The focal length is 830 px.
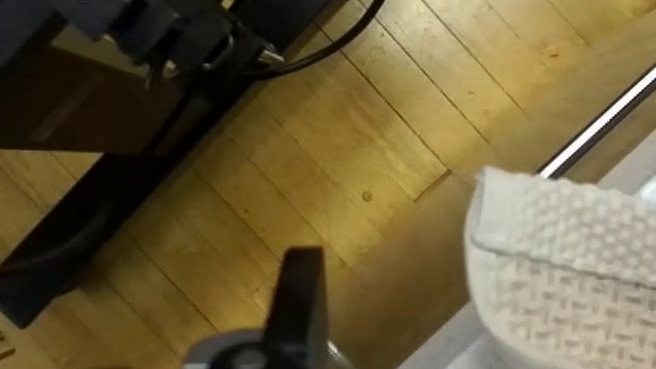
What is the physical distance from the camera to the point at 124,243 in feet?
3.451

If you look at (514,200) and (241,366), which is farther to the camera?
(514,200)

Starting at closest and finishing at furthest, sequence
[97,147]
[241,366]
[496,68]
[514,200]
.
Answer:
[241,366], [514,200], [97,147], [496,68]

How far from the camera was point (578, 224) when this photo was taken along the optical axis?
169mm

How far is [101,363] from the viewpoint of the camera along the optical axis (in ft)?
3.471

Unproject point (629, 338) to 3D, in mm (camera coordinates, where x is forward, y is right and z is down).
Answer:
(171, 64, 33)

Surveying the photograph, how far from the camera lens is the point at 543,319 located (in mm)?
166

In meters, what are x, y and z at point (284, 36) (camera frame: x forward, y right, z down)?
(0.951, -0.048, -0.168)

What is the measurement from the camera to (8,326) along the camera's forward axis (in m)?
1.059

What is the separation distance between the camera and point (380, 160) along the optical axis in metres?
1.030

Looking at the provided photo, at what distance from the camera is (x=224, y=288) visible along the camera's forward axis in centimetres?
104.6

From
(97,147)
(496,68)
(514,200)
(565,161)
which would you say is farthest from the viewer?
(496,68)

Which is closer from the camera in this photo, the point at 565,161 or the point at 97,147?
the point at 565,161

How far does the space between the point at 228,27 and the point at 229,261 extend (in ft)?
2.584

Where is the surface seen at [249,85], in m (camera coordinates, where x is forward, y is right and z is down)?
(0.972, -0.090, -0.115)

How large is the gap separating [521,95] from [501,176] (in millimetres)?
879

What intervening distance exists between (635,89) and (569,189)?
0.135 m

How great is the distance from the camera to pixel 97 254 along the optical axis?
1.052m

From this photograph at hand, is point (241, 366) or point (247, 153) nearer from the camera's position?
point (241, 366)

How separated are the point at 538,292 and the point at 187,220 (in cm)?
90.7

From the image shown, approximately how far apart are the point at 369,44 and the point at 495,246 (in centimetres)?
88.2

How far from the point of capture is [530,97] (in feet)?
3.328
